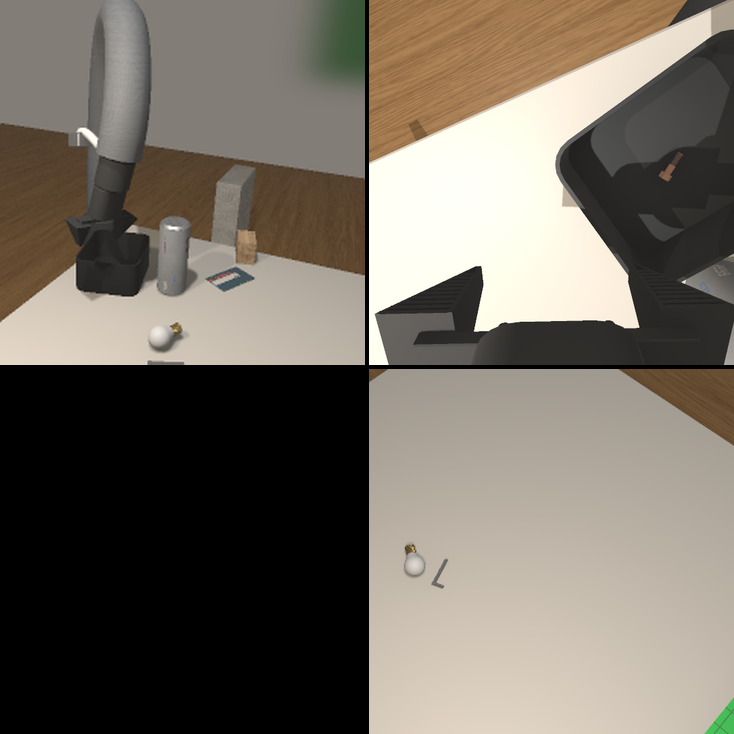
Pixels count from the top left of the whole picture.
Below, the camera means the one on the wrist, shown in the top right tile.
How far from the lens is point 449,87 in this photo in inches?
47.24

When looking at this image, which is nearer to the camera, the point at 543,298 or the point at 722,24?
the point at 722,24

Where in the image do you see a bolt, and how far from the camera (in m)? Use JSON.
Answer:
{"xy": [671, 168], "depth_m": 0.231}

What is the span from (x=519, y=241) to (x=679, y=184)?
0.458 ft

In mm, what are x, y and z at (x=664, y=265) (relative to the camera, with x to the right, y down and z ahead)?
(80, 59, 217)

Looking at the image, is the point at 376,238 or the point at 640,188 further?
the point at 376,238

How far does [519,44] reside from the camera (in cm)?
113.0

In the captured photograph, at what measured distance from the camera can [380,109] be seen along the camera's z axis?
4.129ft

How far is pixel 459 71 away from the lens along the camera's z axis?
1182 mm

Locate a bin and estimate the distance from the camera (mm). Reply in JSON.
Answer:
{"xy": [715, 169], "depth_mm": 232}

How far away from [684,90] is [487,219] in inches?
7.43

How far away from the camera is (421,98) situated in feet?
4.018

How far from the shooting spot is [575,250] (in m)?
0.265

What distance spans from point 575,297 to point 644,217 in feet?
0.309

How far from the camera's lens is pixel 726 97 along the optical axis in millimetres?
222

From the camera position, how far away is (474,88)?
1.186 m

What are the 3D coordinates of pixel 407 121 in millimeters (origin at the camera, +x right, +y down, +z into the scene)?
(-581, -243, 1253)

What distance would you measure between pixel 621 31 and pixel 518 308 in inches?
41.41
